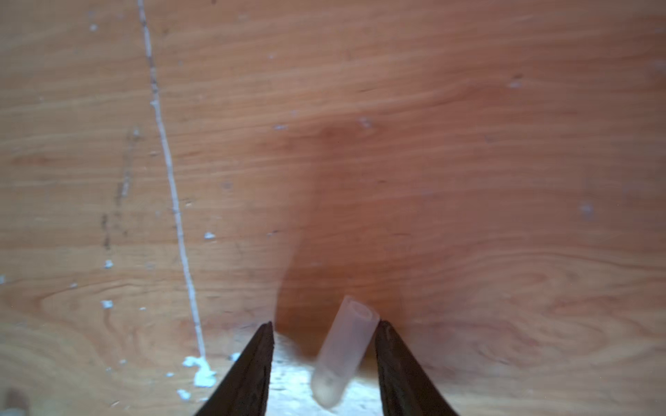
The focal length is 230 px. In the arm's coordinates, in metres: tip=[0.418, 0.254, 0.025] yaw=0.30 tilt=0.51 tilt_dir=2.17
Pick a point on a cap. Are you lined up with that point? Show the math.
Cap: pixel (344, 349)
Spot straight below the gripper: (325, 326)
Offset right in the picture ≈ 0.009 m
Offset up in the picture ≈ -0.005 m
Picture right, in the arm's axes = (cos(yaw), sin(yaw)) = (cos(0.30), sin(0.30)) = (0.955, 0.296)
Picture up, in the arm's axes = (-sin(yaw), cos(yaw)) = (-0.296, 0.955)
Move = offset right × picture right + offset up × picture up = 0.009 × (0.955, 0.296) + (-0.005) × (-0.296, 0.955) = (0.010, -0.002) m
Target = tip + move = (0.418, 0.254) + (0.010, -0.002) = (0.428, 0.252) m
Distance to move = √(0.010² + (-0.002)²) = 0.010 m
Lined up (within 0.02 m)? 0.010 < 0.02, so yes
